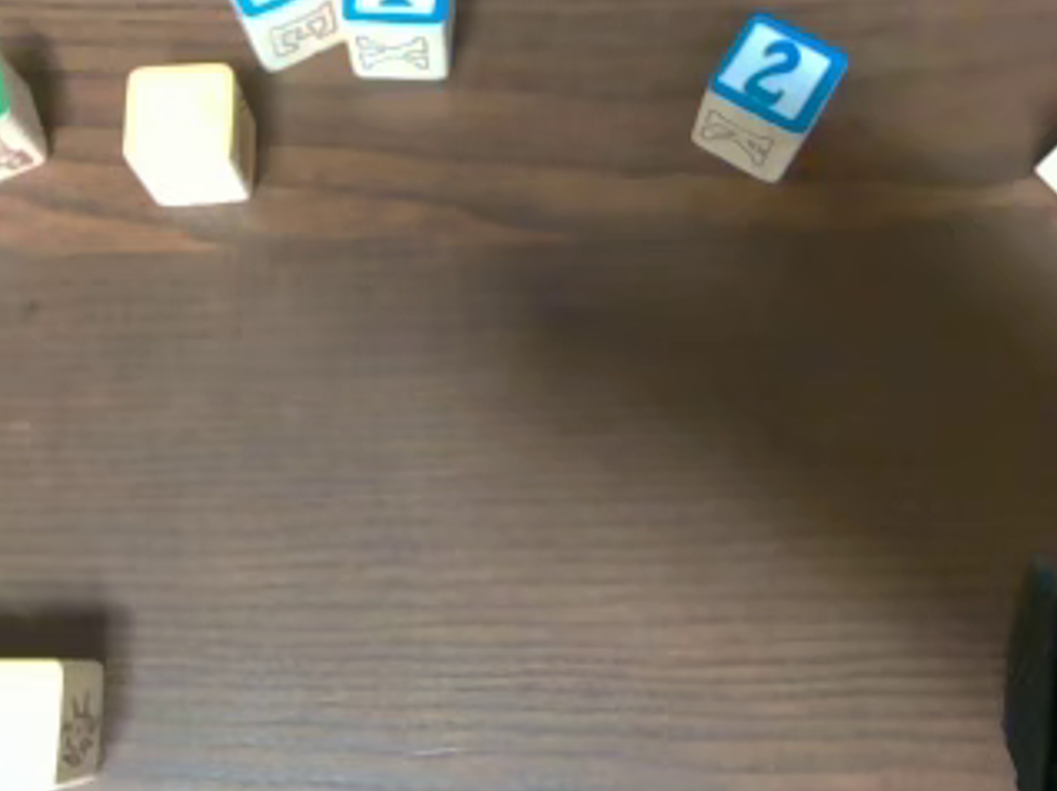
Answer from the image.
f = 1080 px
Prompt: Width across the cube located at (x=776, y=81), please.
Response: 2.9 cm

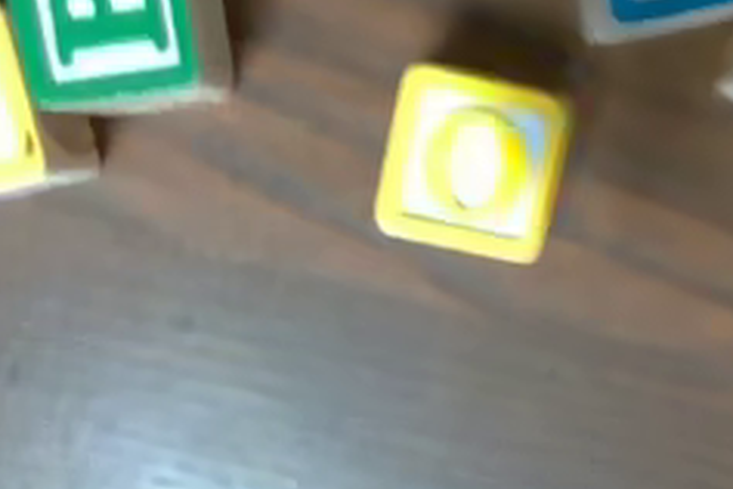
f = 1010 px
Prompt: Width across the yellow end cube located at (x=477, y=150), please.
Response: 3.0 cm

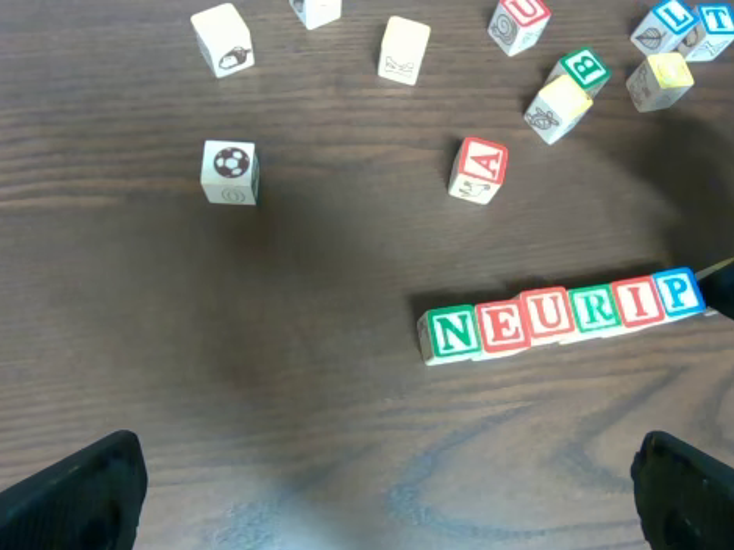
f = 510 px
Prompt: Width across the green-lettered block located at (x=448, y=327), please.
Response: 3.3 cm

